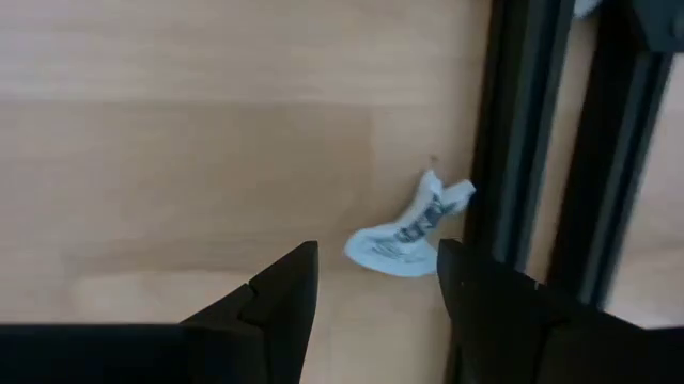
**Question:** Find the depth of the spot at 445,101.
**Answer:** 14.1 centimeters

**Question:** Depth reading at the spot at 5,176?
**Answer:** 10.6 centimeters

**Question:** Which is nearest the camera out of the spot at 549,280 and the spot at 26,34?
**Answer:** the spot at 26,34

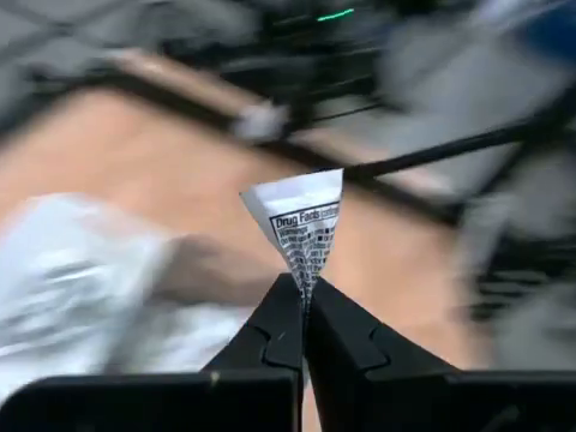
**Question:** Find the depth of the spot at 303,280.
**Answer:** 9.5 centimeters

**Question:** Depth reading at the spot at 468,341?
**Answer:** 56.1 centimeters

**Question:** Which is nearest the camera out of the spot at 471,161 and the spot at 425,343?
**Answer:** the spot at 425,343

